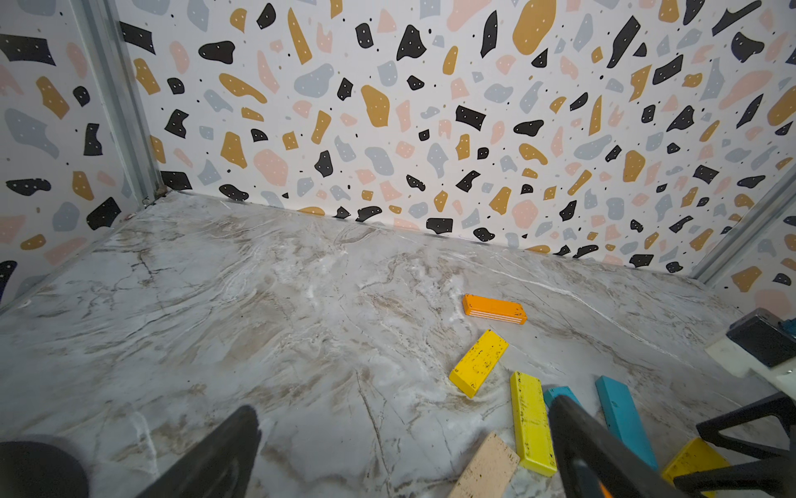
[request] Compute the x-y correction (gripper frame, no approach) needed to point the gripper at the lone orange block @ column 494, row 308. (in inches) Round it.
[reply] 6 in right, 6 in down
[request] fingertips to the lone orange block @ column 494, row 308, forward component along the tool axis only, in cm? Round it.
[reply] approx. 26 cm
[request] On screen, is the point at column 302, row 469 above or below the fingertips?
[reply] below
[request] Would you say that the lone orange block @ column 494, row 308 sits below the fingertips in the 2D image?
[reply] no
